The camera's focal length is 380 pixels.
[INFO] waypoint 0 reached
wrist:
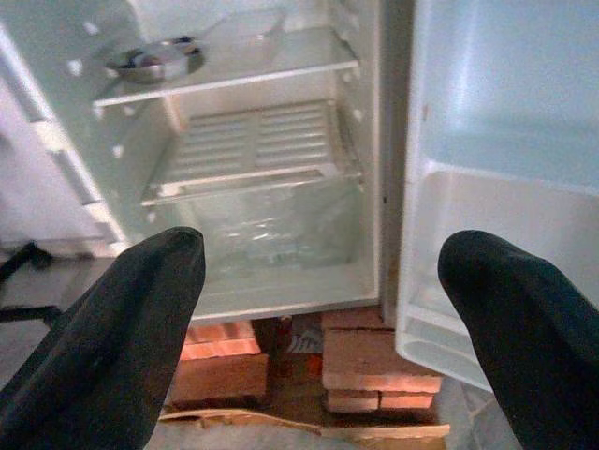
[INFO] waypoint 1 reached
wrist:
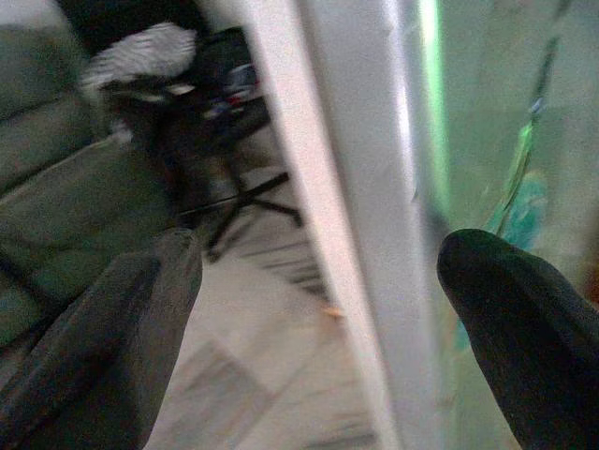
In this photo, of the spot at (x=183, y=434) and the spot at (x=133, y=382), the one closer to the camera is the spot at (x=133, y=382).
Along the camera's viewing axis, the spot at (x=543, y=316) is 64 mm out.
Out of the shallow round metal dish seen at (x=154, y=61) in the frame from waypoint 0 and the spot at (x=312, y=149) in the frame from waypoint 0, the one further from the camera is the spot at (x=312, y=149) in the frame from waypoint 0.
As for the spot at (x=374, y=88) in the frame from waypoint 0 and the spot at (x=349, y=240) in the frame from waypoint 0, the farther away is the spot at (x=349, y=240) in the frame from waypoint 0.
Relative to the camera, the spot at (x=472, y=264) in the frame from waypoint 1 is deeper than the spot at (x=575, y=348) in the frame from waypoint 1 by 27 mm.
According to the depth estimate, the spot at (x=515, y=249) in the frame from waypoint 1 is 82 mm from the camera.
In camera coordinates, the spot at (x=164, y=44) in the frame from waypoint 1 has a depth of 1005 mm.
